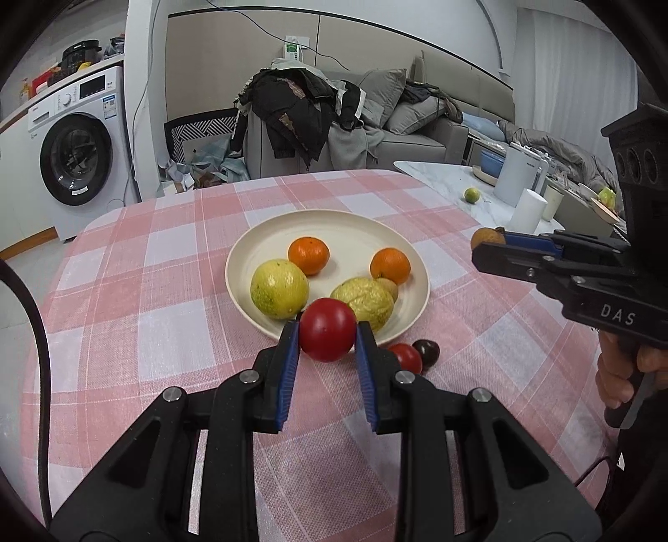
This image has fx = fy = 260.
(1) If you rotated the image a half turn, which side of the kettle would the yellow-green fruit at 279,287 be on, left or right?
Solution: right
(2) Relative to the kettle, is steering to the right a move toward or away from it?
Solution: toward
(3) For an observer way out past the kettle and the yellow-green fruit at 279,287, facing the camera, which would be the background object, the yellow-green fruit at 279,287 or the kettle?
Solution: the yellow-green fruit
(4) Cropping in from just one edge, from which edge, bottom or top, would the kettle survive longer than the yellow-green fruit at 279,287?
Solution: bottom
(5) With scissors working down from the picture's top, which of the kettle or the yellow-green fruit at 279,287 do they reach first?
Solution: the kettle
(6) Pulled directly away from the camera, would the kettle lead the way ahead of the red fruit at 328,324?
Solution: yes
